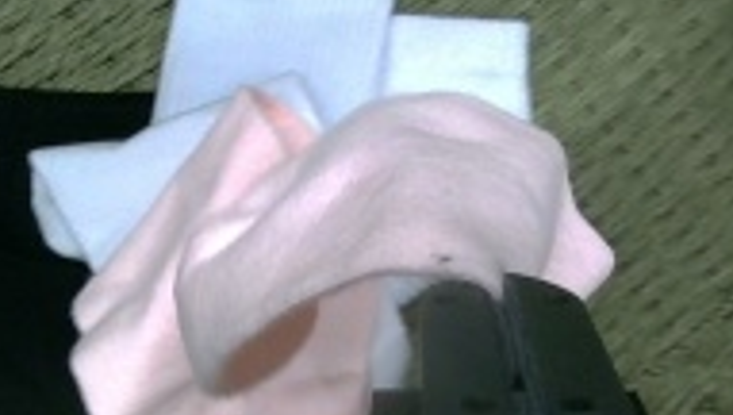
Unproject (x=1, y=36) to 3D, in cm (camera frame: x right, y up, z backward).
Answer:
(-11.6, 5.4, -28.0)

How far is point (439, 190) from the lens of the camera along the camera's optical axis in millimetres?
146

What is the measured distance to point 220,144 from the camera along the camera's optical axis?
0.228 metres

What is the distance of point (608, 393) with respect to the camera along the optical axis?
0.082 metres

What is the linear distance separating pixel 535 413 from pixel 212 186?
0.509 feet

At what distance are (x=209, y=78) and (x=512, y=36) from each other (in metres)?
0.102

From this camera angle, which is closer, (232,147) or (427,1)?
(232,147)

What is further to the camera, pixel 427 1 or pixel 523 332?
pixel 427 1

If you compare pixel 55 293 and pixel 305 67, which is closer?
pixel 55 293

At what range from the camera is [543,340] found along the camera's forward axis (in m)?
0.093

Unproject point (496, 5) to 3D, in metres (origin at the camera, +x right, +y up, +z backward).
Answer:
(0.047, 0.071, -0.301)

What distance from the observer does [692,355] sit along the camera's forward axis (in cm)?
27.4

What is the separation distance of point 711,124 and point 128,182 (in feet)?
0.673

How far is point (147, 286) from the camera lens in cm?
21.9

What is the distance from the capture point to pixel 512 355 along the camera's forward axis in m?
0.094

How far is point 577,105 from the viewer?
0.298 meters

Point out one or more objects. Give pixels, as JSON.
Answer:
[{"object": "pink sock", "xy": [370, 217]}]

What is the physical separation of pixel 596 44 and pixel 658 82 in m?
0.027
